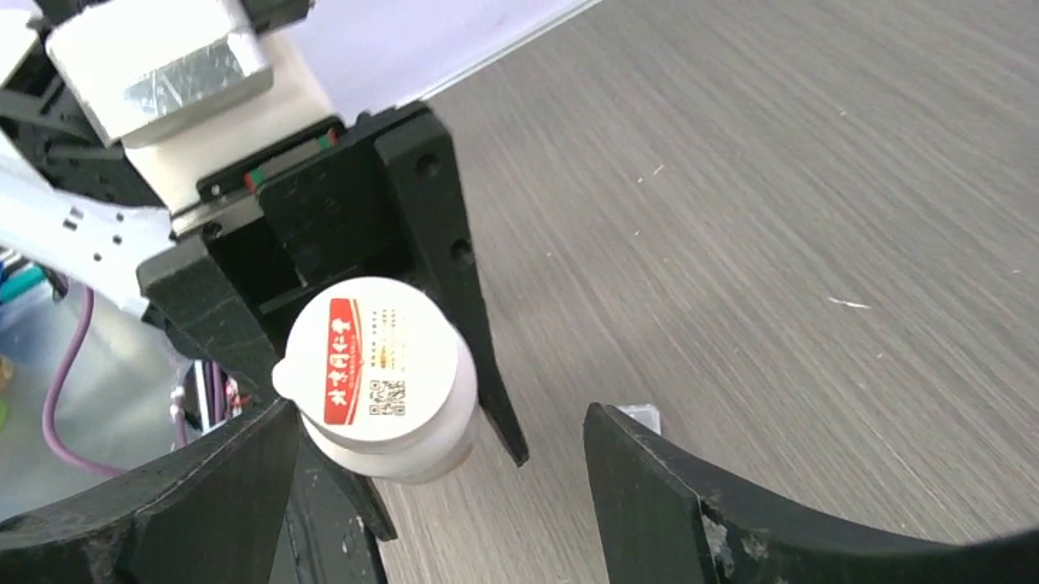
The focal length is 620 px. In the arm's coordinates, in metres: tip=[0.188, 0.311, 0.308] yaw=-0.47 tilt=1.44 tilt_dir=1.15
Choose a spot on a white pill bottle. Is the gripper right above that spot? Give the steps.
White pill bottle: at (375, 375)
Where the gripper would land: (435, 412)
Gap right in the image ≈ -0.008 m
Gap up in the image ≈ 0.002 m
Image right, in the arm's axes = (cos(yaw), sin(yaw)) = (cos(-0.47), sin(-0.47)) = (0.892, -0.453)
Image up, in the arm's axes = (-sin(yaw), cos(yaw)) = (0.453, 0.892)
Move = gap right × image right + gap up × image up = -0.008 × (0.892, -0.453) + 0.002 × (0.453, 0.892) = (-0.006, 0.005) m
New position = tip + move = (0.188, 0.311) + (-0.006, 0.005) = (0.182, 0.316) m
Length of the move = √((-0.006)² + 0.005²) = 0.008 m
Lined up (within 0.02 m)? 0.008 < 0.02, so yes
